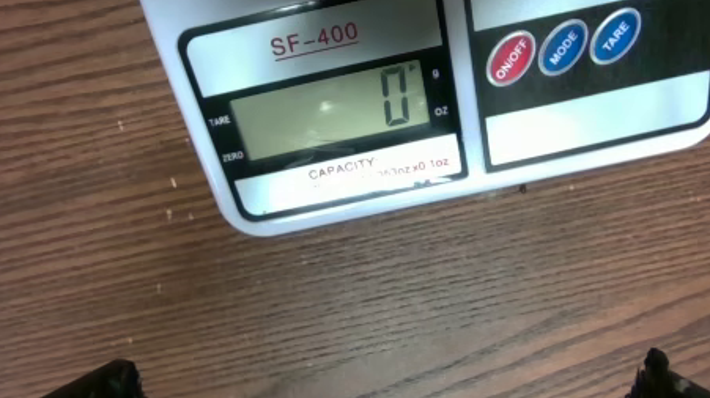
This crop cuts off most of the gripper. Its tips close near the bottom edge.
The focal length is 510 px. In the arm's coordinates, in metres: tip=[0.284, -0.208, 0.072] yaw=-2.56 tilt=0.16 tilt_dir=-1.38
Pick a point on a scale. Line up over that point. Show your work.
Scale: pixel (584, 99)
Going straight down, the gripper lands at: (379, 238)
Error right in the image ≈ 0.058 m
Error up in the image ≈ 0.048 m
Image right, in the arm's axes = (cos(yaw), sin(yaw)) = (cos(-2.56), sin(-2.56)) = (-0.836, -0.549)
Image up, in the arm's axes = (-sin(yaw), cos(yaw)) = (0.549, -0.836)
Move = error right · image right + error up · image up = 0.058 · (-0.836, -0.549) + 0.048 · (0.549, -0.836) = (-0.022, -0.072) m
Goal = tip + move = (0.284, -0.208) + (-0.022, -0.072) = (0.262, -0.280) m
Length of the move = √((-0.022)² + (-0.072)²) = 0.075 m
Lined up to begin with (within 0.02 m)? 0.075 ≥ 0.02, so no
